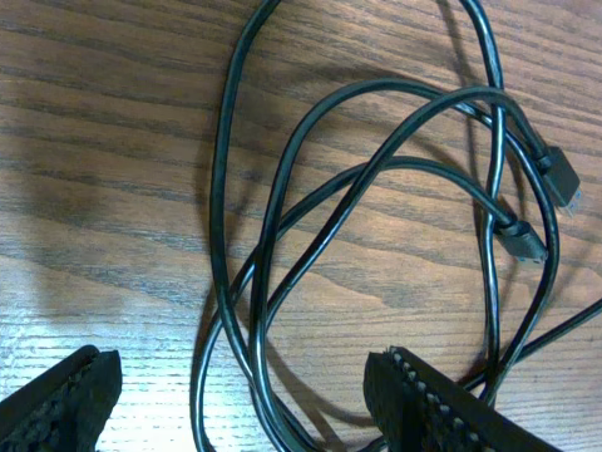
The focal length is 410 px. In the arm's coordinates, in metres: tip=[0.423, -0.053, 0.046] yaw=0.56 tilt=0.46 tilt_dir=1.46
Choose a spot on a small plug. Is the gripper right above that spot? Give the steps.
Small plug: at (519, 239)
Where the gripper would land: (198, 306)
Offset right in the picture ≈ 0.137 m
Offset up in the picture ≈ 0.021 m
Picture right, in the arm's axes = (cos(yaw), sin(yaw)) = (cos(0.56), sin(0.56)) = (0.847, 0.531)
Picture up, in the arm's axes = (-sin(yaw), cos(yaw)) = (-0.531, 0.847)
Move = offset right × picture right + offset up × picture up = 0.137 × (0.847, 0.531) + 0.021 × (-0.531, 0.847) = (0.105, 0.091) m
New position = tip + move = (0.423, -0.053) + (0.105, 0.091) = (0.528, 0.038) m
Length of the move = √(0.105² + 0.091²) = 0.139 m
Lined up (within 0.02 m)? 0.139 ≥ 0.02, so no
